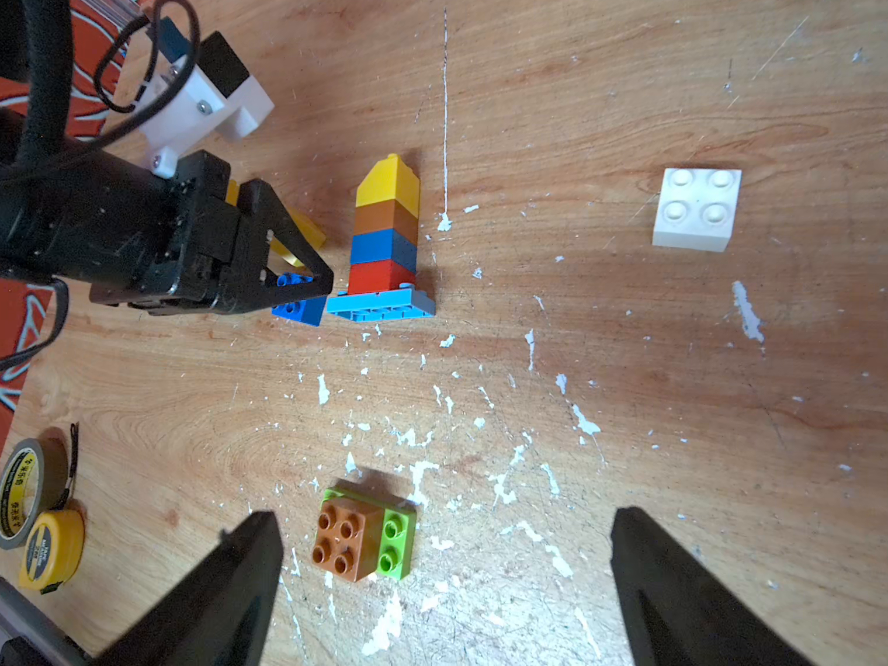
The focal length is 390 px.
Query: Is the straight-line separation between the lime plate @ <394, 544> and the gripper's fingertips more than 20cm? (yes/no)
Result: no
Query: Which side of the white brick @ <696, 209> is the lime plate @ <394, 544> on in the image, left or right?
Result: left
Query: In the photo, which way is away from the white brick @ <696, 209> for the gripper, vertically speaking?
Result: down
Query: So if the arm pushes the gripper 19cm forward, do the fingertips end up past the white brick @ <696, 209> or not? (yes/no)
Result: yes
